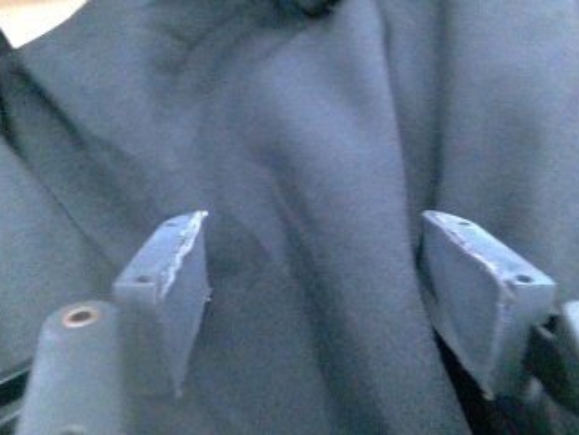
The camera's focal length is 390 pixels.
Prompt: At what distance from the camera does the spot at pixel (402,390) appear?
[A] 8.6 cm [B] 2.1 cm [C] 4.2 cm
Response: A

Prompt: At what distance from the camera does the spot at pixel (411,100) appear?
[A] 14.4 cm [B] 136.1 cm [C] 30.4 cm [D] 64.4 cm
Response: A

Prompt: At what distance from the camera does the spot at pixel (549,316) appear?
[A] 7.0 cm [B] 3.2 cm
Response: A

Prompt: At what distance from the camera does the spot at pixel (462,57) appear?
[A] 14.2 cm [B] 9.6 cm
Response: A

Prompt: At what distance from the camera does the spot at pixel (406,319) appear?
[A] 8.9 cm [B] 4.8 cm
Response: A

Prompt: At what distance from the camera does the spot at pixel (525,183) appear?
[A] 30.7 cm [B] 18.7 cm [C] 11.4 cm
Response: C

